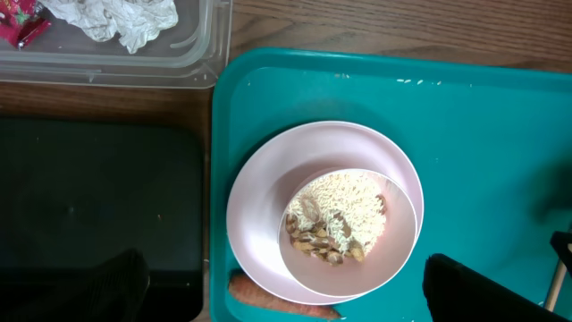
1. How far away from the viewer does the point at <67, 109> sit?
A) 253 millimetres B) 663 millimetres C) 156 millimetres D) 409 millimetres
A
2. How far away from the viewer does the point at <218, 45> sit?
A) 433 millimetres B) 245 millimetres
B
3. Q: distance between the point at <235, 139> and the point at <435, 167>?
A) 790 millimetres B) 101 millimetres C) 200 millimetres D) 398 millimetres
C
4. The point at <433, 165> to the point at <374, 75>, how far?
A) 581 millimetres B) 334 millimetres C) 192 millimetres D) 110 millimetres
D
